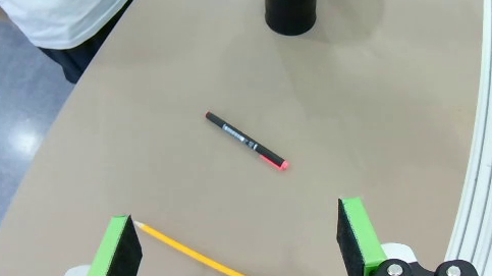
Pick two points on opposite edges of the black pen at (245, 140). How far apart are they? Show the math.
Actual span ≈ 13.3 cm
Edges: (206, 115), (286, 167)
Apparent span = √((286 − 206)² + (167 − 115)²) = 95 px
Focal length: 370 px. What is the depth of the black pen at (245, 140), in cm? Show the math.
Distance from the camera = focal length × actual span ÷ apparent span = 370 × 13.3 ÷ 95 = 51.8 cm
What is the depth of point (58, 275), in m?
0.445
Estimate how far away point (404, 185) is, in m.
0.442
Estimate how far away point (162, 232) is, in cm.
45.9
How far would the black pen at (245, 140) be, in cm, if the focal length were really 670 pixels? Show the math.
Distance from the camera = focal length × actual span ÷ apparent span = 670 × 13.3 ÷ 95 = 93.8 cm
